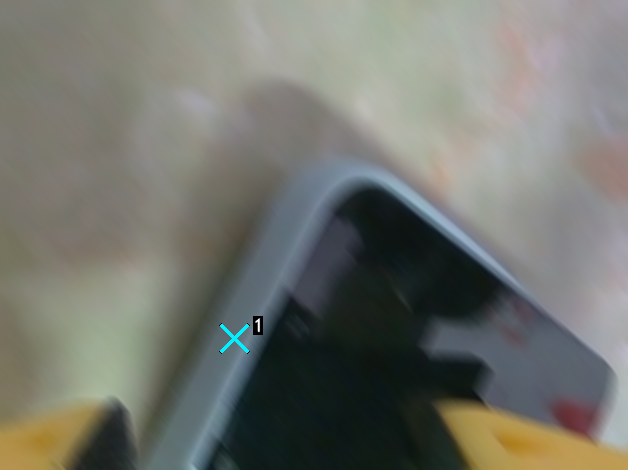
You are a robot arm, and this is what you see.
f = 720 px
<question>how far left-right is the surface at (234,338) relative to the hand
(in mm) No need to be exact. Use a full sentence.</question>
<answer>The side-to-side move that centers the gripper on the surface at (234,338) is 7 millimeters left.</answer>
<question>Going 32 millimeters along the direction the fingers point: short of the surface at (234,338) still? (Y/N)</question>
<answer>N</answer>
